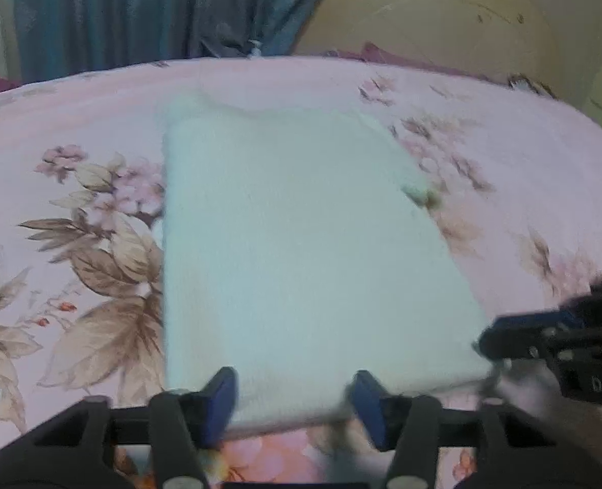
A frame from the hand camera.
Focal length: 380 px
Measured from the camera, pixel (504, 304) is 242 millimeters away.
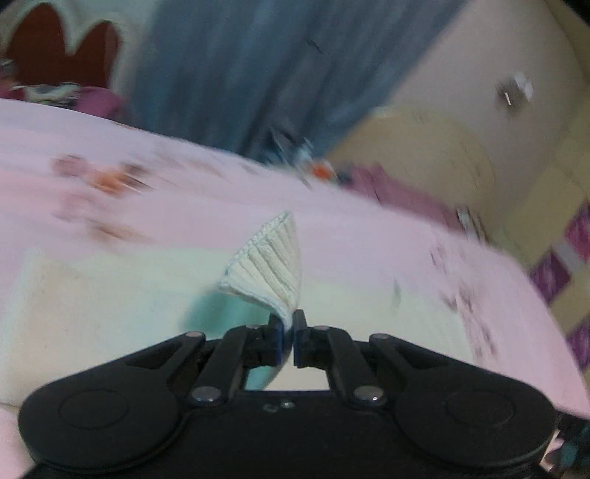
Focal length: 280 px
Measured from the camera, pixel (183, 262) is 237 millimeters away.
